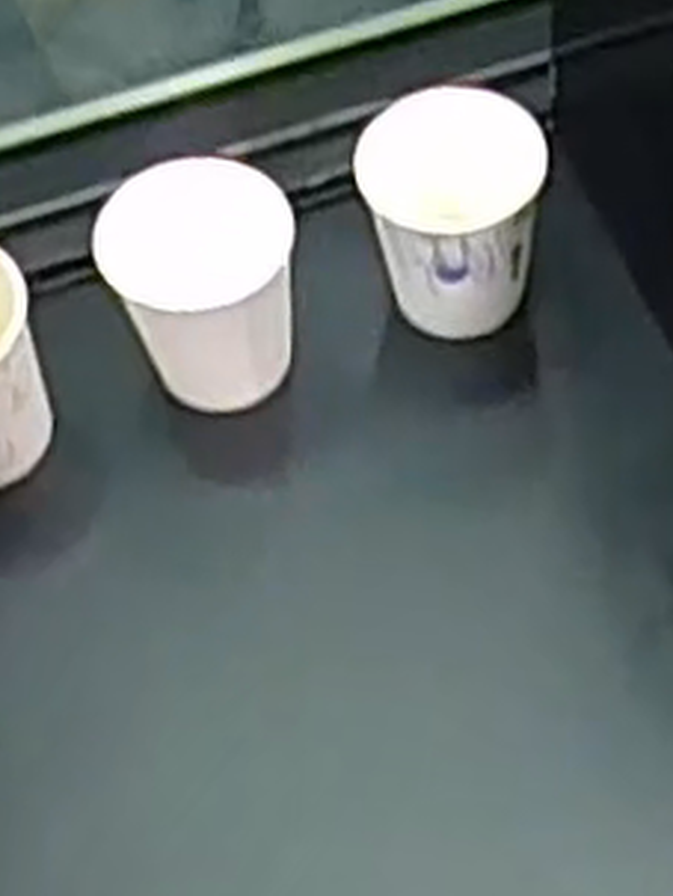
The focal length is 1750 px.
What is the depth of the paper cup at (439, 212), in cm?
67.7
